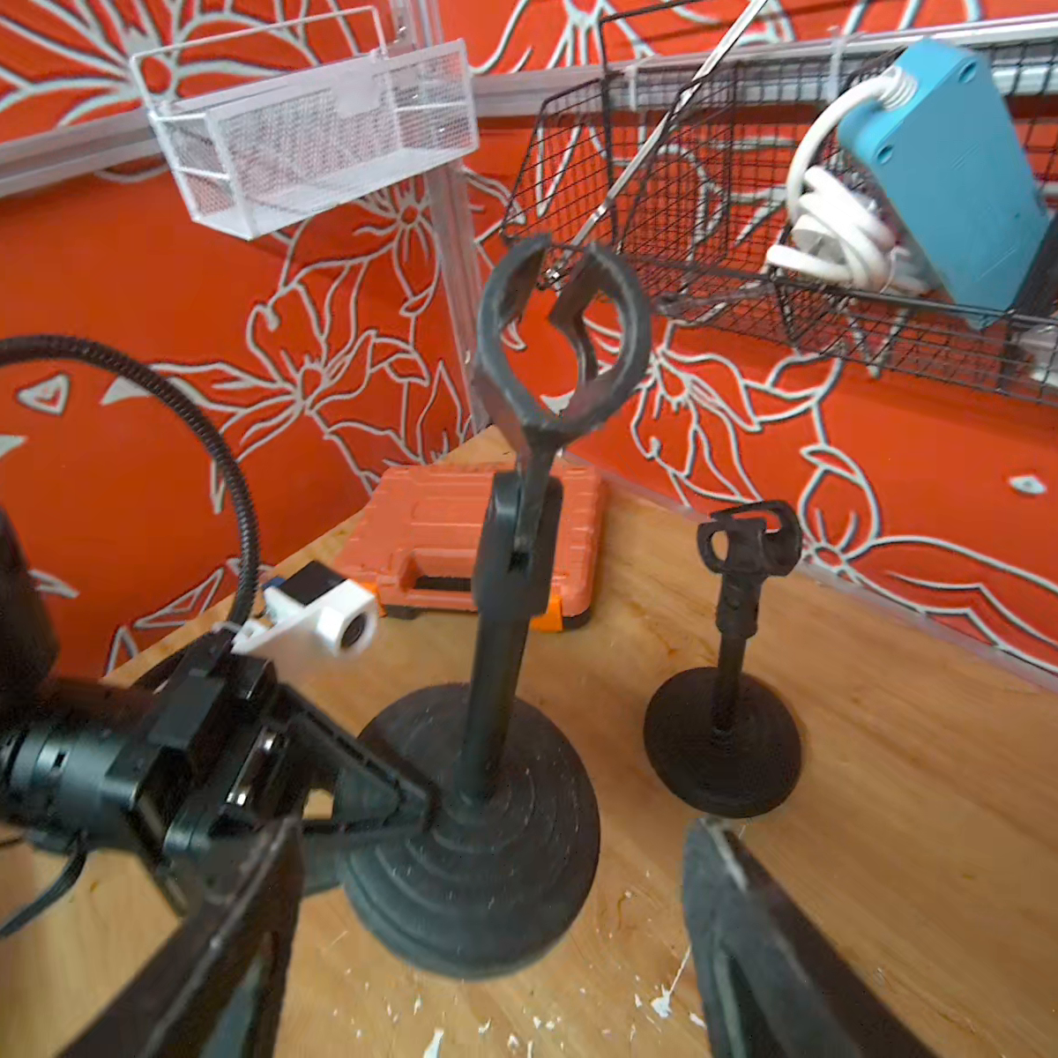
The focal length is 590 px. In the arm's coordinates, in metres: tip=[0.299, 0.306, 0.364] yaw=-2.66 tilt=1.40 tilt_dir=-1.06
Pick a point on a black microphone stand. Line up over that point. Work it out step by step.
Black microphone stand: at (495, 641)
Where the gripper would land: below the image
Error right in the image ≈ -0.007 m
Error up in the image ≈ 0.079 m
Image right, in the arm's axes = (cos(yaw), sin(yaw)) = (cos(-2.66), sin(-2.66)) = (-0.886, -0.463)
Image up, in the arm's axes = (-sin(yaw), cos(yaw)) = (0.463, -0.886)
Move = error right · image right + error up · image up = -0.007 · (-0.886, -0.463) + 0.079 · (0.463, -0.886) = (0.043, -0.067) m
Target = tip + move = (0.299, 0.306) + (0.043, -0.067) = (0.342, 0.239) m
Length of the move = √(0.043² + (-0.067)²) = 0.080 m
Lined up already (within 0.02 m)? 0.080 ≥ 0.02, so no
